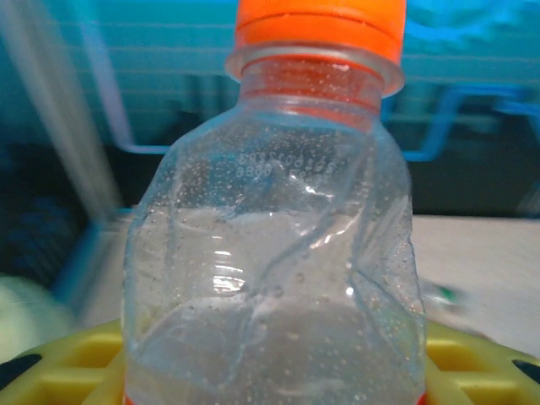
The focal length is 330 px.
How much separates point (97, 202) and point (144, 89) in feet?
0.91

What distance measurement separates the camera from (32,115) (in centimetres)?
51.3

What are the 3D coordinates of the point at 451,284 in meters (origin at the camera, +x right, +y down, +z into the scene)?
(0.331, 0.150, 0.592)

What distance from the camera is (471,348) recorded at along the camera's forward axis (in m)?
0.07

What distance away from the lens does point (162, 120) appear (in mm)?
597

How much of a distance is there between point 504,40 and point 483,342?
1.962ft

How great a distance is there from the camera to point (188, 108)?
580mm

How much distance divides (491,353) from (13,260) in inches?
23.67

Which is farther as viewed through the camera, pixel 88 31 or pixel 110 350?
pixel 88 31

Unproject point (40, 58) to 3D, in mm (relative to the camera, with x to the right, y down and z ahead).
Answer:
(-353, -221, 501)

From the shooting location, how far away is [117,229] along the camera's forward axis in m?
0.70

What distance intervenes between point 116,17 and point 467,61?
546mm

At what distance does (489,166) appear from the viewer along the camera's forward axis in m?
0.65

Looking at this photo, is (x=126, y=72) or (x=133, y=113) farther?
(x=133, y=113)

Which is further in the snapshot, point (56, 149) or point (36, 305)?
point (56, 149)

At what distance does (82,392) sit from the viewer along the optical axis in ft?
0.19

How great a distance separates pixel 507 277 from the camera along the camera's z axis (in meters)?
0.61

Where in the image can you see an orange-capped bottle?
[270, 253]
